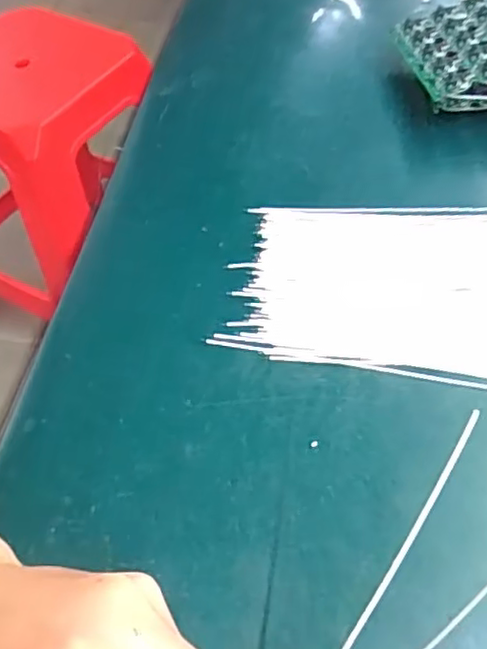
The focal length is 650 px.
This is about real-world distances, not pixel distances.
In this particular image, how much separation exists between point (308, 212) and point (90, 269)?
12.9cm

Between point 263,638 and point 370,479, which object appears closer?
point 263,638

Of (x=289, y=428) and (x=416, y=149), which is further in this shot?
(x=416, y=149)

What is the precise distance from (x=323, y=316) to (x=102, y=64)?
0.737m

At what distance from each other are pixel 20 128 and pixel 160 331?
0.625 m

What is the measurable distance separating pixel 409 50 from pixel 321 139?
97 millimetres

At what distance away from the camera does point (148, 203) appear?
0.401 meters

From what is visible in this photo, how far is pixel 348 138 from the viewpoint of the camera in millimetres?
420

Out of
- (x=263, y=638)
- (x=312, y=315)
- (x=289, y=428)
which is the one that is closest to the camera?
(x=263, y=638)

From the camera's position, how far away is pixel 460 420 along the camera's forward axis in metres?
0.296

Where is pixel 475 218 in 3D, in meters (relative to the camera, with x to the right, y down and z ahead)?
(0.130, -0.059, 0.368)

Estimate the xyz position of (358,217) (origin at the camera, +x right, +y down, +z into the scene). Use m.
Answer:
(0.066, -0.061, 0.376)

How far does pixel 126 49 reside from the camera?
0.930 metres

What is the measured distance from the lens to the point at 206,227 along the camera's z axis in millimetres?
378

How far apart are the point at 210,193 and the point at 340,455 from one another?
0.187 m

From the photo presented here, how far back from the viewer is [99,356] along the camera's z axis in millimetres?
325

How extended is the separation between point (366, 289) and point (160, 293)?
0.359 feet

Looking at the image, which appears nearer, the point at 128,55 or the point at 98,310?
the point at 98,310

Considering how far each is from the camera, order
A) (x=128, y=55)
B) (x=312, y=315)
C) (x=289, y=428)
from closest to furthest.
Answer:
(x=289, y=428)
(x=312, y=315)
(x=128, y=55)

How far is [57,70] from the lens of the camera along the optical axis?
0.950 meters

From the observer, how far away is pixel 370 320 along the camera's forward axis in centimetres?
32.8

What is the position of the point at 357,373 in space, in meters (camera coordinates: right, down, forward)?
(0.055, 0.024, 0.313)

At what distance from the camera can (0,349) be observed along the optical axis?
1229 mm
